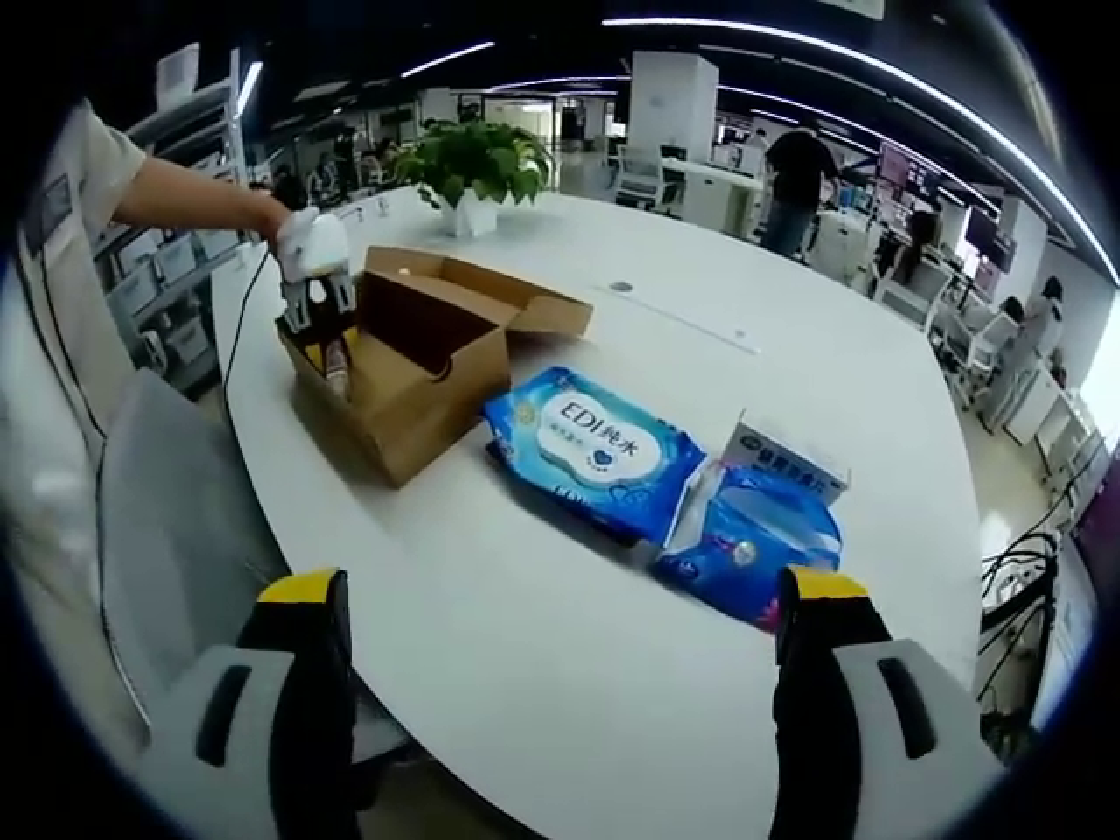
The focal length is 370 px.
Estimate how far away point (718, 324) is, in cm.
51.8
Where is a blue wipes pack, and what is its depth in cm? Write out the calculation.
Position in the image: (569, 438)
Edges: (498, 399), (681, 500)
Size in the image = √((681 - 498)² + (500 - 399)²) = 209 px
Physical size ≈ 17.3 cm
Depth = focal length · physical size / size in the image = 370 · 17.3 / 209 = 30.6 cm
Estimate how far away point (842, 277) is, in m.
2.123
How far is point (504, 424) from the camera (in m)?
0.307
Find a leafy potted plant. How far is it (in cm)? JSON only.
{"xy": [464, 167], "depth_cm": 64.1}
